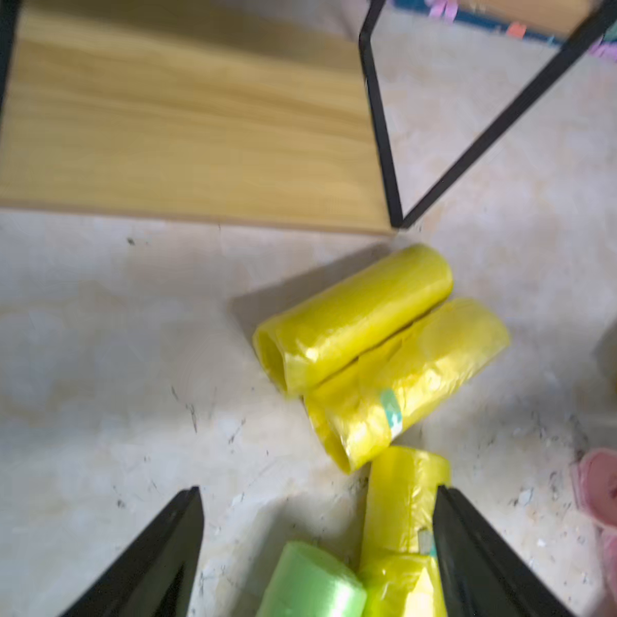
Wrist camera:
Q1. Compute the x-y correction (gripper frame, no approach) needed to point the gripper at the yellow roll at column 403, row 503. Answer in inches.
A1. Go 1.7 in right and 3.4 in down.

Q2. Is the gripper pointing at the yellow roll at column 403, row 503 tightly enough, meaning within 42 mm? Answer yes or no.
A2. no

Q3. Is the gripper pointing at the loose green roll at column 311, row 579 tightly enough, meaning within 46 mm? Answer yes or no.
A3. no

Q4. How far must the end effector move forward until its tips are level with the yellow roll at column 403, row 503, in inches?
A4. Looks like 2.5 in.

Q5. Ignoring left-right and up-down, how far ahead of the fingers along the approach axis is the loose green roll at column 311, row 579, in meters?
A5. About 0.032 m, forward only.

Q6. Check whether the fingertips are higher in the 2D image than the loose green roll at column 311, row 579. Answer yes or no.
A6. Yes.

